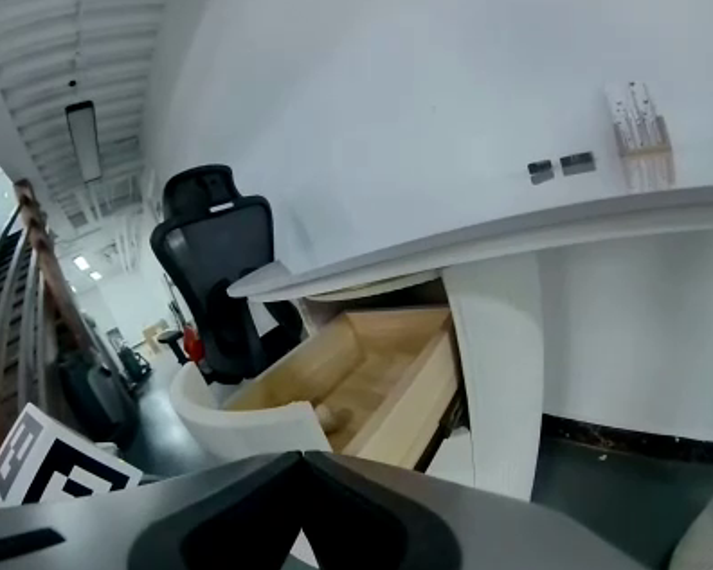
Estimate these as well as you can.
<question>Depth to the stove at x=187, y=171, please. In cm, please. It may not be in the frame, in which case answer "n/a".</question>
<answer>n/a</answer>
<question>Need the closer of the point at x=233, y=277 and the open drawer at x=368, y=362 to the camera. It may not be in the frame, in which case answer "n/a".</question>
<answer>the open drawer at x=368, y=362</answer>
